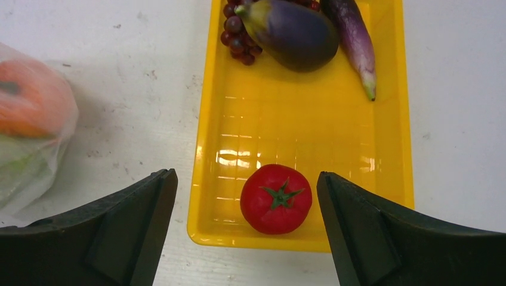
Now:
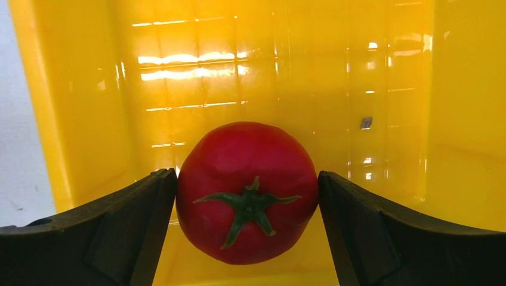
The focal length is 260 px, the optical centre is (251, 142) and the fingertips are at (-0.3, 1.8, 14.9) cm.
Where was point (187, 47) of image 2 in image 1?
[251, 149]
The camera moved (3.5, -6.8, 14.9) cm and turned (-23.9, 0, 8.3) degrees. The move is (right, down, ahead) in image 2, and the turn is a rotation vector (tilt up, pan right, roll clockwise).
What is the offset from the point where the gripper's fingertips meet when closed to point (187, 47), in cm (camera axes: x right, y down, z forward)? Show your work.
In image 1: (251, 149)
Lens distortion: small
With the camera's turn undone = (251, 149) rotated by (23.9, 0, -8.3) degrees = (244, 35)
Parallax in x = 244 - 187 = 57 px
Pixels from centre = 244 - 251 = -7 px
Depth = (focal length × move right - pixels from centre × move ahead) / parallax = (260 × 3.5 - (-7) × 14.9) / 57 = (910 - (-104.3)) / 57 = 1014.3 / 57 = 17.8 cm
Right of the camera = (x - centre x) × depth / focal length = (187 - 251) × 17.8 / 260 = -4.4 cm
Down from the camera = (y - centre y) × depth / focal length = (47 - 142) × 17.8 / 260 = -6.5 cm
From the fingertips = (right, down, depth) - fingertips = (-4.4, -6.5, 17.8) - (-0.3, 1.8, 14.9) = (-4.1, -8.3, 2.9) cm
Would closing now pinch that exact spot? no
